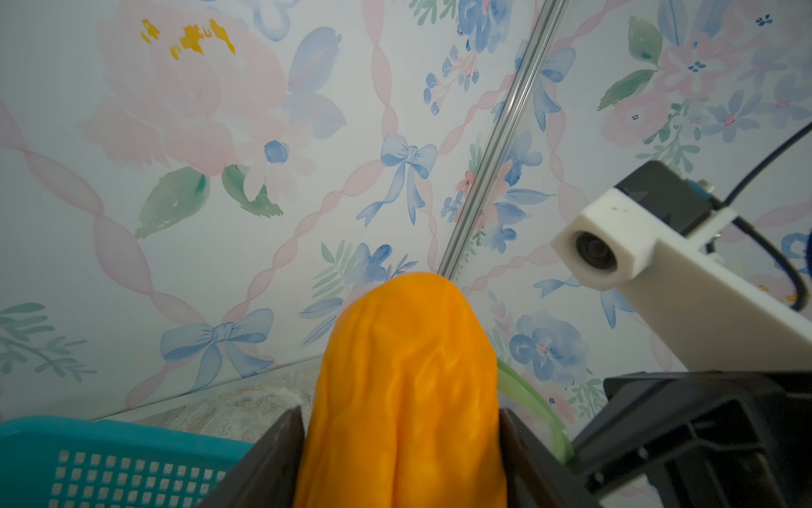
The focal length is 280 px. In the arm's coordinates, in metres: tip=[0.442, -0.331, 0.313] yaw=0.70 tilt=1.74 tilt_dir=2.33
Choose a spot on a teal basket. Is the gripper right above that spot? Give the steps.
Teal basket: at (69, 462)
Going straight down, the gripper lands at: (400, 419)
Error right in the picture ≈ -0.209 m
Error up in the picture ≈ 0.096 m, ignoring height (the point only appears below the landing spot because of the viewpoint)
Picture right, in the arm's axes = (cos(yaw), sin(yaw)) = (cos(0.70), sin(0.70)) = (0.765, 0.644)
Picture up, in the arm's axes = (-sin(yaw), cos(yaw)) = (-0.644, 0.765)
Move = error right * picture right + error up * picture up = -0.209 * (0.765, 0.644) + 0.096 * (-0.644, 0.765) = (-0.222, -0.061) m
Target = tip + move = (0.442, -0.331) + (-0.222, -0.061) = (0.220, -0.392) m
Length of the move = sqrt((-0.222)^2 + (-0.061)^2) = 0.230 m
Lined up (within 0.02 m)? 0.230 >= 0.02, so no
